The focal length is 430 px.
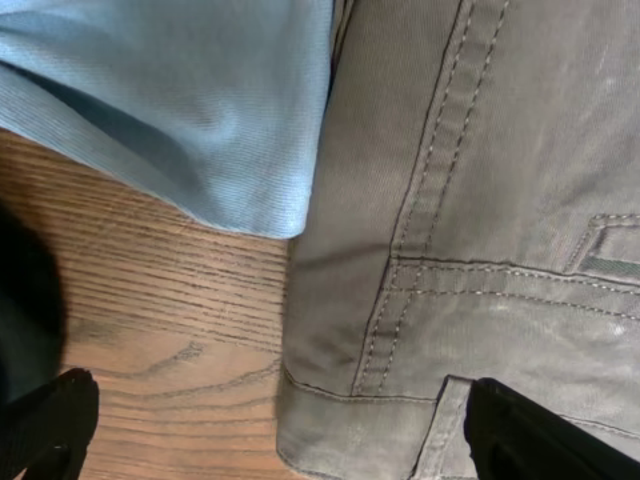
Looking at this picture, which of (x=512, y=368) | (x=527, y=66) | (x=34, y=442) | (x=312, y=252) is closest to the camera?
(x=34, y=442)

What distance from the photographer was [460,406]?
153mm

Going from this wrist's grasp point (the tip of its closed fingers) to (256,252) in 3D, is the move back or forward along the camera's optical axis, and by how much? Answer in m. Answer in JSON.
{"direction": "forward", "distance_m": 0.035}

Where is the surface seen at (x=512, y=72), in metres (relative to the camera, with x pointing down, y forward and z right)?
(-0.040, 0.108, 0.046)

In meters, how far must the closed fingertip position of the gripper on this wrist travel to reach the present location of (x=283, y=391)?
0.055

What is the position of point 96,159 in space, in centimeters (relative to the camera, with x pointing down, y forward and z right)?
(-1.9, 10.0, -5.4)

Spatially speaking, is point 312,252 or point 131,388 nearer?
point 312,252

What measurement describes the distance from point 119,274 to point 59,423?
0.209ft

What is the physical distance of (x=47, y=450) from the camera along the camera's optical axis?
7.3cm

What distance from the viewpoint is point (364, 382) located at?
0.145 m

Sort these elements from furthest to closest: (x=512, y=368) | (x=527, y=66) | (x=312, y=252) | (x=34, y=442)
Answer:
(x=512, y=368), (x=312, y=252), (x=527, y=66), (x=34, y=442)

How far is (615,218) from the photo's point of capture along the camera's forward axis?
0.126 m

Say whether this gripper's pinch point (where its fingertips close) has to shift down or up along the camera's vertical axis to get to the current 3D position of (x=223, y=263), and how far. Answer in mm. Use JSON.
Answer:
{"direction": "up", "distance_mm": 27}

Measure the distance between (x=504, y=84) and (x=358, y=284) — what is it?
6.6 centimetres

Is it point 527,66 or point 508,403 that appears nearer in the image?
point 508,403

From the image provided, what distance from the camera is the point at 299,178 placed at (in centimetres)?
11.3

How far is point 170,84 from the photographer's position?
102 millimetres

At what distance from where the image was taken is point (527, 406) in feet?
0.264

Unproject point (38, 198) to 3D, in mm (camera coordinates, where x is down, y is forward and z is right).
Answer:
(-12, 121, -83)

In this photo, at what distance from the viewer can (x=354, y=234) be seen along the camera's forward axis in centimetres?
12.7

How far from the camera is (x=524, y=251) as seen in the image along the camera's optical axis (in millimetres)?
130

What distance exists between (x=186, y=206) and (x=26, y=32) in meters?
0.051

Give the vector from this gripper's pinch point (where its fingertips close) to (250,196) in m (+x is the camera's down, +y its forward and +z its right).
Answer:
(-0.045, 0.019, -0.010)

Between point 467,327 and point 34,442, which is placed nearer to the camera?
point 34,442

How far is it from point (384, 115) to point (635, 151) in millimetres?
65

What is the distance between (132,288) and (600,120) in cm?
14.0

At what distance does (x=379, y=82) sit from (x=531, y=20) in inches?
1.42
